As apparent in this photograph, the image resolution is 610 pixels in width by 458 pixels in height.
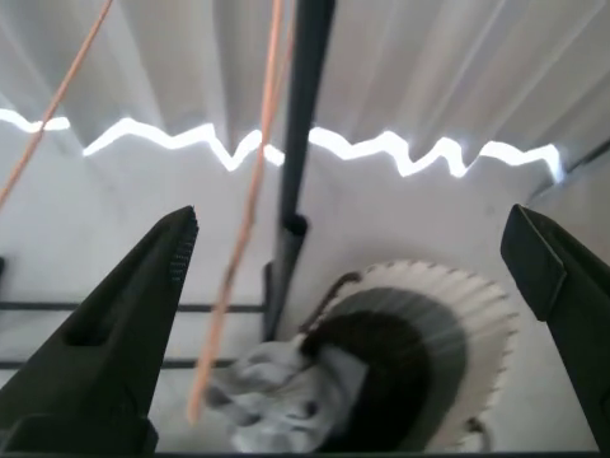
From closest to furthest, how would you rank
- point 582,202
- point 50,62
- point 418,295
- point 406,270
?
point 406,270, point 418,295, point 50,62, point 582,202

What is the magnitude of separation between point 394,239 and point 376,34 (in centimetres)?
58.5

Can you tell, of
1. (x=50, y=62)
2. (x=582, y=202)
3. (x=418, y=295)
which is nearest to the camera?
(x=418, y=295)

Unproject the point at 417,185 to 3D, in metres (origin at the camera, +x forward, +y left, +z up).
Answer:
(1.336, -0.370, 0.144)

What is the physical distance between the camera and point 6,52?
39.64 inches

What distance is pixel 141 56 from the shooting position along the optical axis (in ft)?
3.256

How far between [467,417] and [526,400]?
1.897 feet

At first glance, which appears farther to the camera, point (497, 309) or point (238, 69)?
point (238, 69)

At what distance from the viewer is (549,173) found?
1409 millimetres

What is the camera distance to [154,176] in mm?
1233

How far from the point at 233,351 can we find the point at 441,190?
0.826m

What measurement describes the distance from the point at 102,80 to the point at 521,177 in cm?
134.9

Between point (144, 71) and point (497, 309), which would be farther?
point (144, 71)

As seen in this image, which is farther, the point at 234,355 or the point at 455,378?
the point at 234,355

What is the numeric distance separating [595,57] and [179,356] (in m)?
1.298

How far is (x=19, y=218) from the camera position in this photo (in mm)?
1144

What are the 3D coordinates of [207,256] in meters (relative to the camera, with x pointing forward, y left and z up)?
(1.164, 0.271, -0.076)

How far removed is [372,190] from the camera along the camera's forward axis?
1.308 metres

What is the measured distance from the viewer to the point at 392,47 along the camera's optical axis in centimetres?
97.8

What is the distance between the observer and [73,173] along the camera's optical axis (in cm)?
120.7

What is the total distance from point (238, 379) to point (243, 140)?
2.633ft

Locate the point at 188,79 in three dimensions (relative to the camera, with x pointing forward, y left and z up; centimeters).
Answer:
(107.6, 30.2, 38.9)

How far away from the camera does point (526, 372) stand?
3.794ft
